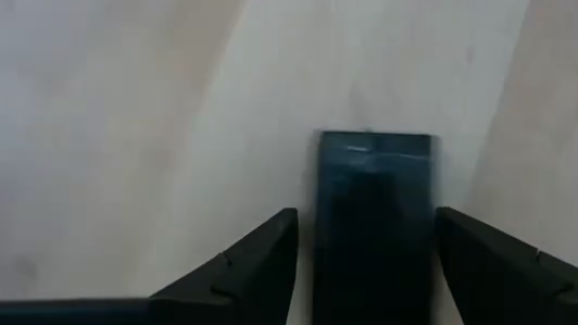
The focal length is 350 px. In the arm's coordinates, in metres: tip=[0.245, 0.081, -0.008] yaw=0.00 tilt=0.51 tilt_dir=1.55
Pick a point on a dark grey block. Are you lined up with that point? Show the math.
Dark grey block: pixel (374, 235)
Spot straight below the gripper: (365, 219)
Error right in the image ≈ 0.001 m
Error up in the image ≈ -0.004 m
Image right, in the arm's axes = (cos(yaw), sin(yaw)) = (cos(0.00), sin(0.00)) = (1.000, 0.000)
Image up, in the arm's axes = (-sin(yaw), cos(yaw)) = (0.000, 1.000)
Move = error right × image right + error up × image up = 0.001 × (1.000, 0.000) + (-0.004) × (0.000, 1.000) = (0.001, -0.004) m
New position = tip + move = (0.245, 0.081) + (0.001, -0.004) = (0.246, 0.077) m
Length of the move = √(0.001² + (-0.004)²) = 0.004 m
Lined up (within 0.02 m)? 0.004 < 0.02, so yes
